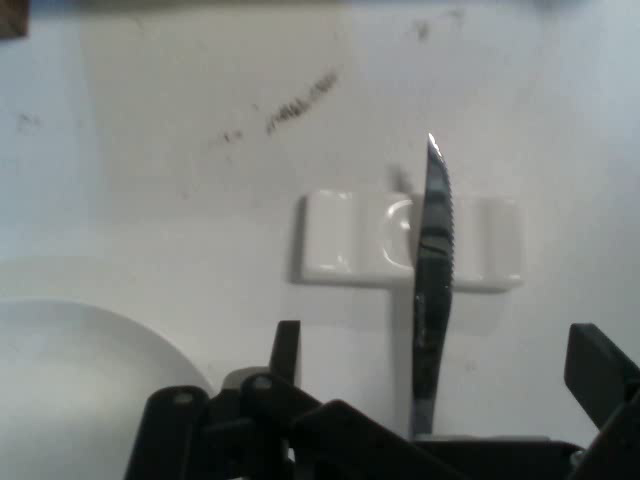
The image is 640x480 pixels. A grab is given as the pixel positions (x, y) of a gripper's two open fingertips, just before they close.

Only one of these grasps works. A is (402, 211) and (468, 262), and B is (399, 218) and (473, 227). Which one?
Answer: B

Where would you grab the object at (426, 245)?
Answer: [[393, 235], [476, 238]]

